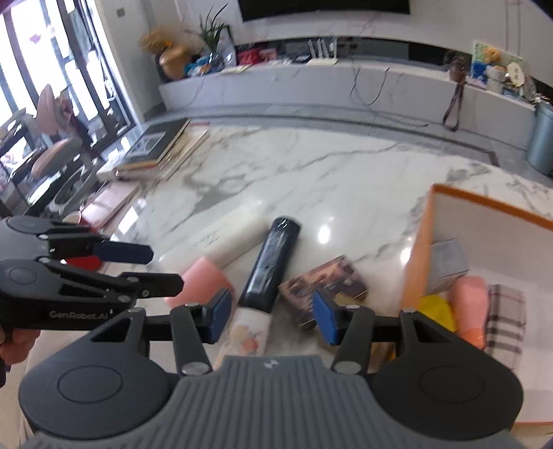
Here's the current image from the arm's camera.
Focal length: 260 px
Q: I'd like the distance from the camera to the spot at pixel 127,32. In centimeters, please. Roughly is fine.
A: Maybe 164 centimeters.
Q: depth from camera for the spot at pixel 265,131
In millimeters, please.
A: Its depth is about 604 millimeters.
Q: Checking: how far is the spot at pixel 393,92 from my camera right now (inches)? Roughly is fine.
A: Maybe 51 inches.
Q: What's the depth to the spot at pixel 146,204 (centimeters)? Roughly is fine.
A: 49 centimeters.
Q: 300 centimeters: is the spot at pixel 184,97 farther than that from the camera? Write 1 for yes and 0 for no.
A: 0
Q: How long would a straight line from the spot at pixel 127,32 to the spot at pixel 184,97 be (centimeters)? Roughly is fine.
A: Approximately 101 centimeters.
